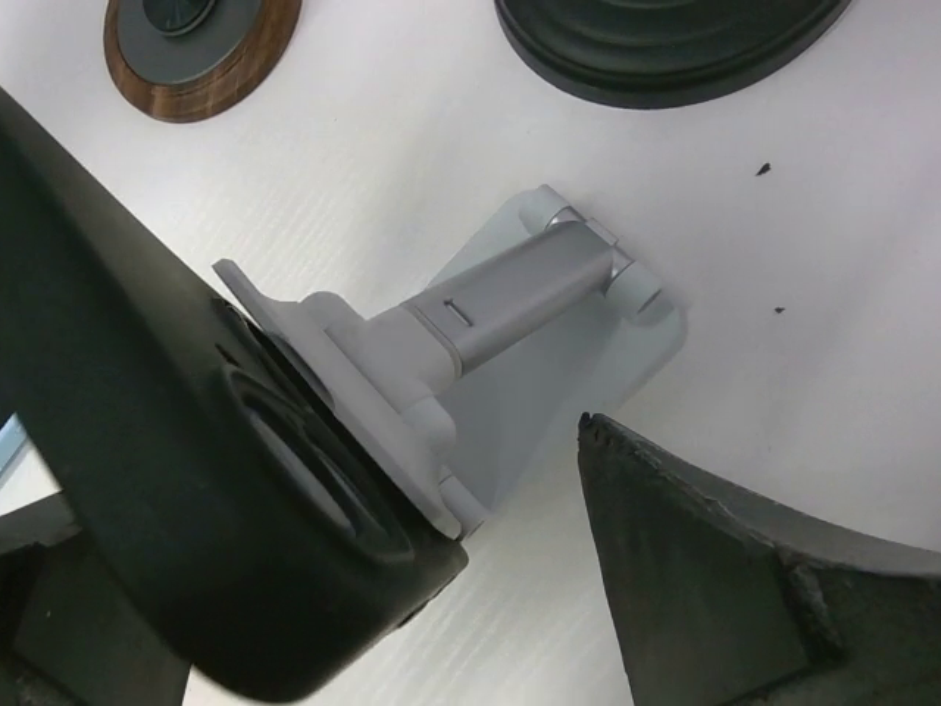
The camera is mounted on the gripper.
Forward gap along the tool axis between gripper tips and the grey folding stand at (528,294)?
Answer:
2.6 cm
Which direction, left or right, aligns the end effector with the black phone at (115,369)?
Answer:
left
How far laterally do the gripper fingers have to travel to be aligned with the grey folding stand at (528,294)?
Answer:
right 3.0 cm
